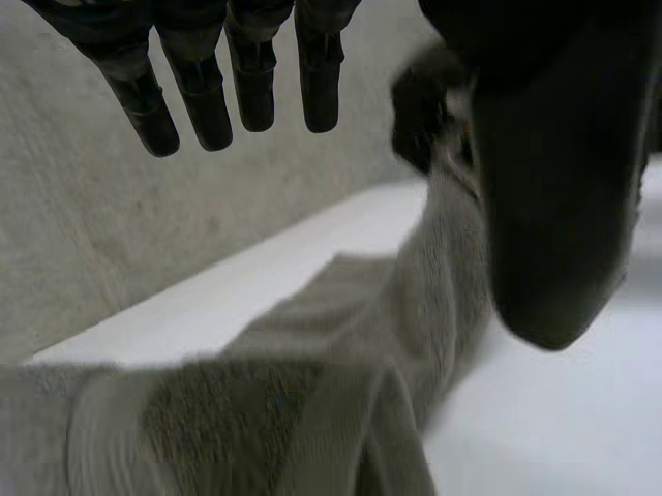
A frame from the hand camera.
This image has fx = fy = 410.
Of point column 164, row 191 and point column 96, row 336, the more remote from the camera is point column 164, row 191.
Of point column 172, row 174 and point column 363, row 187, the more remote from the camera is point column 363, row 187.
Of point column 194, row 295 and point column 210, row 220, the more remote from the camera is point column 210, row 220.
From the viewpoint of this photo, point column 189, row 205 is 741 mm away.
